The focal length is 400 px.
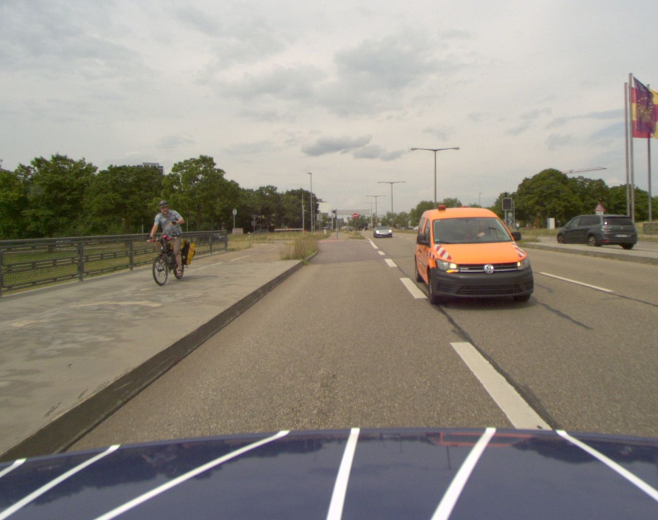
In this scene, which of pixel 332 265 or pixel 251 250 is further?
pixel 251 250

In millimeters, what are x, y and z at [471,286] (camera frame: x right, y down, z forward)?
(2838, 512, 7775)

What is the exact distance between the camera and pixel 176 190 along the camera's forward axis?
46808mm

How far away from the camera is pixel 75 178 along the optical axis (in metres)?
53.5

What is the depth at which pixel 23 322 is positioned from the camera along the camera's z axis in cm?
678

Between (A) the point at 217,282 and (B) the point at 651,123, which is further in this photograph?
(B) the point at 651,123

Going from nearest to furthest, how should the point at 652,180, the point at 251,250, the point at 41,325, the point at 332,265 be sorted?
the point at 41,325
the point at 332,265
the point at 251,250
the point at 652,180

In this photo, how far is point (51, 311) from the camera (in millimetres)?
7458

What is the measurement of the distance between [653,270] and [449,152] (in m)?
36.8

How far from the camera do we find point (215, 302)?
7990 millimetres

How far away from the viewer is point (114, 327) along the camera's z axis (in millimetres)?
6269

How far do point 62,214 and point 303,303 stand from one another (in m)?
59.5

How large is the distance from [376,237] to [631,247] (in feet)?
100

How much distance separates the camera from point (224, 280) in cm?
1098

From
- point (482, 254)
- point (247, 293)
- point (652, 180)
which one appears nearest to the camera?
point (482, 254)

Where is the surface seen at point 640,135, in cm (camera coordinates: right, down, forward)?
(4058, -1609, 4810)

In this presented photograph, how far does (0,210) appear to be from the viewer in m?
50.2

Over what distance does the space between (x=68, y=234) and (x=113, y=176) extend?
36956 mm

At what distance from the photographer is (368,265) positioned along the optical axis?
1765 centimetres

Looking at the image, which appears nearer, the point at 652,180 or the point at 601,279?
the point at 601,279

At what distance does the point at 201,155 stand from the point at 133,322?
4623 centimetres

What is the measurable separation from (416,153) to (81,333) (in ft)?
143

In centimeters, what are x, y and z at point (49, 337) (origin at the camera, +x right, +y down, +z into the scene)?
(-377, 103, 586)
